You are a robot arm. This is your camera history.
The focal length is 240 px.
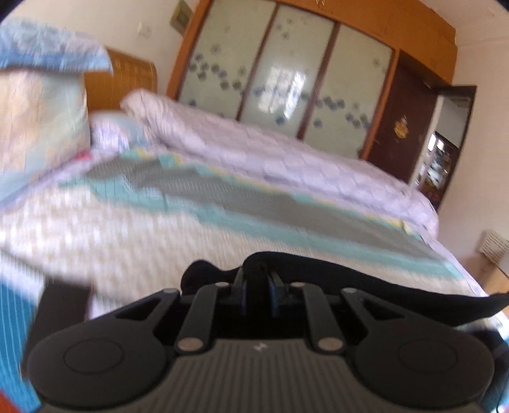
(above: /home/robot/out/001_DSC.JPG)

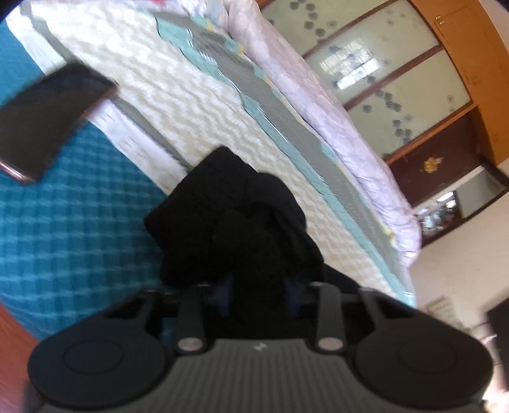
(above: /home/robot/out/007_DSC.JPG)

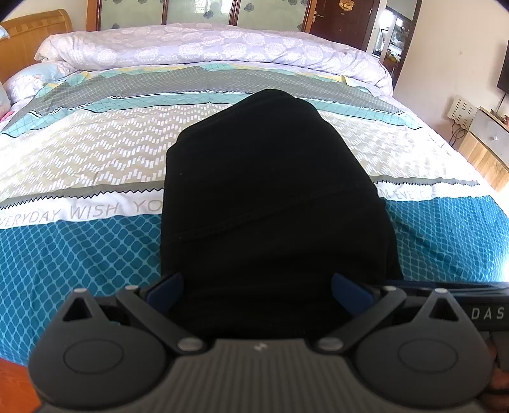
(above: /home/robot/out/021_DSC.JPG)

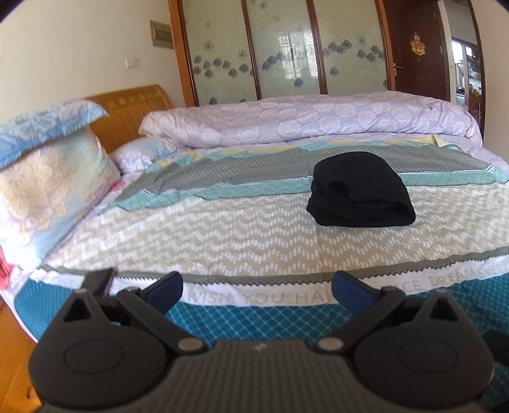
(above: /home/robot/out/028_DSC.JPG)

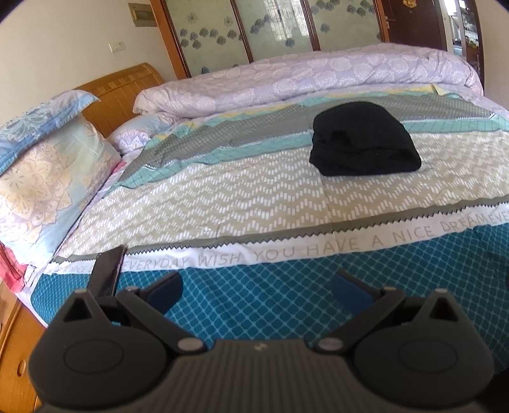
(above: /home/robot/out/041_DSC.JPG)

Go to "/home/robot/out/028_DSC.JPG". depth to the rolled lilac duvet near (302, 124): 102.5 centimeters.
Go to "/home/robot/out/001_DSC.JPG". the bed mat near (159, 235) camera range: 41.9 centimeters.
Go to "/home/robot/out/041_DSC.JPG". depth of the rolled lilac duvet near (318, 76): 91.2 centimeters.
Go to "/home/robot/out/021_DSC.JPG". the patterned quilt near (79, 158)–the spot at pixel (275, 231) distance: 32.8 centimeters.
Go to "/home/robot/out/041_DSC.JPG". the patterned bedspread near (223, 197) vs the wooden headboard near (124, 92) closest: The patterned bedspread.
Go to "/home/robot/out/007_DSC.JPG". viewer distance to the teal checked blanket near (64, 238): 10.6 centimeters.
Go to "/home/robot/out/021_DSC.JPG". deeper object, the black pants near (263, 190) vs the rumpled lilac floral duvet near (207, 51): The rumpled lilac floral duvet.
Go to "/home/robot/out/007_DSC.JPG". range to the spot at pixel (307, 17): 157.1 centimeters.
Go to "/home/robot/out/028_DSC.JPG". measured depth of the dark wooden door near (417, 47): 163.4 centimeters.
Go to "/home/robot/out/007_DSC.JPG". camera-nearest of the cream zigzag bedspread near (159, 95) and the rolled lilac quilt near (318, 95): The cream zigzag bedspread.
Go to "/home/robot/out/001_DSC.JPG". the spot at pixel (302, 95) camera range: 210.7 centimeters.
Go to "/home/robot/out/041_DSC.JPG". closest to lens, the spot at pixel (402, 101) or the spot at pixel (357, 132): The spot at pixel (357, 132).
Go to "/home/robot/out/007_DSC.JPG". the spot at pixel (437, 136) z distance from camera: 200.0 centimeters.
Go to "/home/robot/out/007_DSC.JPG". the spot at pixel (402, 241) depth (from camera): 118.9 centimeters.
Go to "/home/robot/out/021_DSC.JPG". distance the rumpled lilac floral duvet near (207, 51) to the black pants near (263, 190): 97.6 centimeters.
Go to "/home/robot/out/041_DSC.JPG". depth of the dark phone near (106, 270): 35.1 centimeters.
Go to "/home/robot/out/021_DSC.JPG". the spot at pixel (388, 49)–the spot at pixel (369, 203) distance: 333.6 centimeters.
